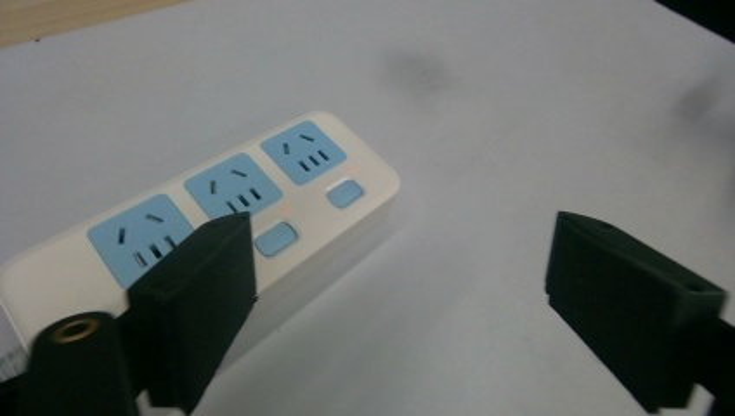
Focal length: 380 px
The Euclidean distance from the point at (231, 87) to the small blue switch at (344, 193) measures 127 millimeters.
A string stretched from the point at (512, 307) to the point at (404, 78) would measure 185 millimeters.
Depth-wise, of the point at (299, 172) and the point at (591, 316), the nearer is the point at (591, 316).
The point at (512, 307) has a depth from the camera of 203 millimeters.
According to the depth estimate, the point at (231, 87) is 252 millimeters from the camera.
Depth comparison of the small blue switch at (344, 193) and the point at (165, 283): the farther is the small blue switch at (344, 193).
